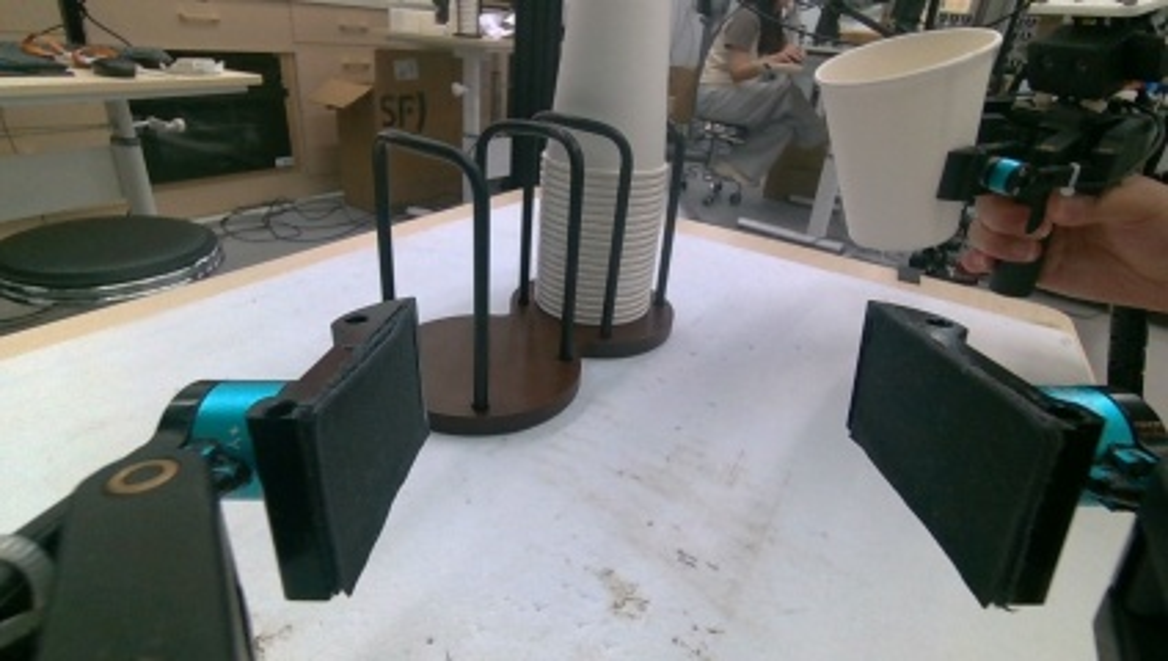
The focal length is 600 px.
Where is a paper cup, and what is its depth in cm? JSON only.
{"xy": [902, 86], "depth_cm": 25.5}
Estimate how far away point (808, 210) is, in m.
3.39
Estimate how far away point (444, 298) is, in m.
0.41
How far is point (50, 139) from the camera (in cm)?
169.4
